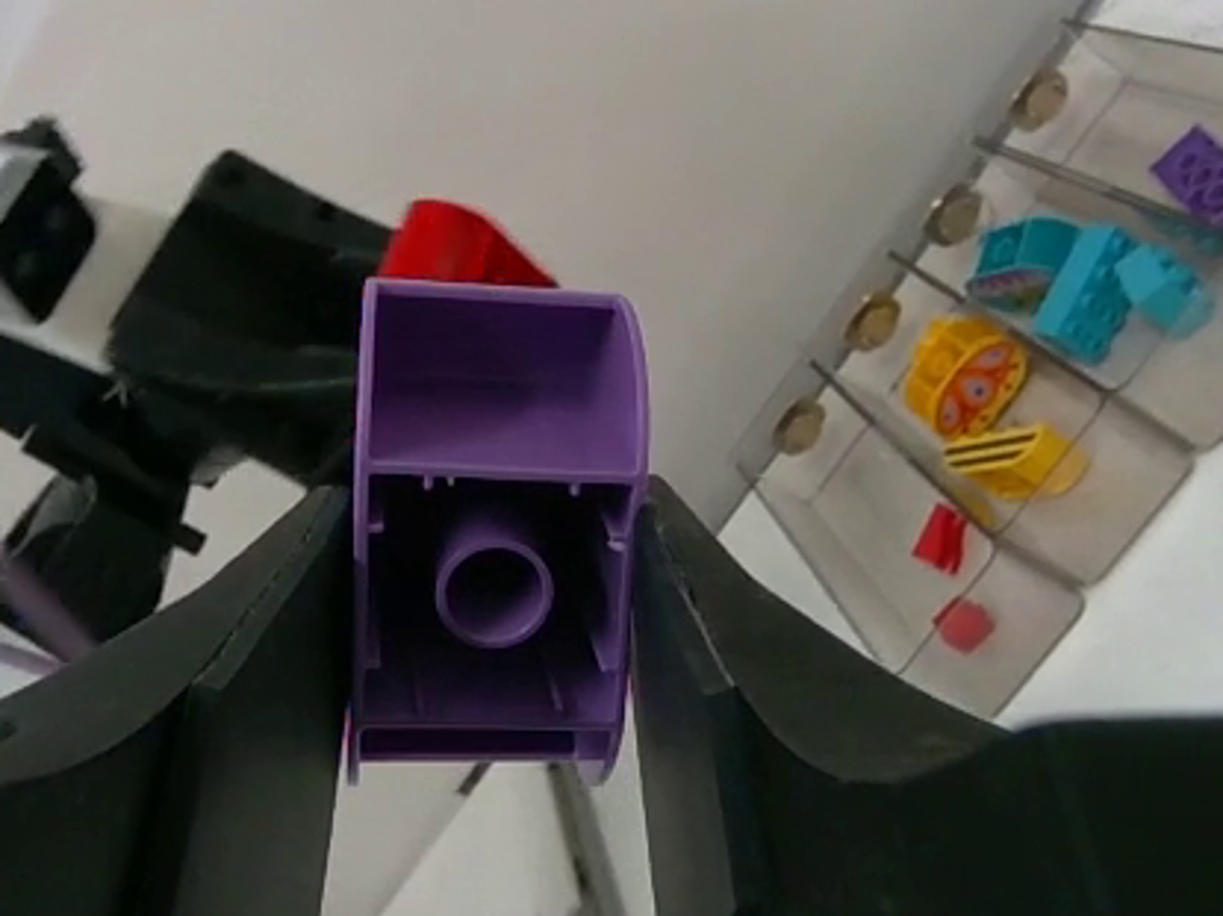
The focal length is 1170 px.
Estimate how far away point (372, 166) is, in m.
0.761
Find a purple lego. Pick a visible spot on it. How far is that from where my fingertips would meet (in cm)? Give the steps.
Where the fingertips would meet: at (495, 503), depth ~ 14.9 cm
Purple lego: at (502, 440), depth ~ 13.3 cm
Ahead = object depth - fingertip depth = 13.3 - 14.9 = -1.6 cm
Right of the fingertips ~ 0.1 cm
Down from the fingertips ~ -0.9 cm
Straight-line distance = sqrt(ahead**2 + right**2 + down**2) = sqrt((-1.6)**2 + 0.1**2 + (-0.9)**2) = 1.8 cm
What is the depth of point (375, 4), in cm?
73.0
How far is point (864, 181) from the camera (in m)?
0.835
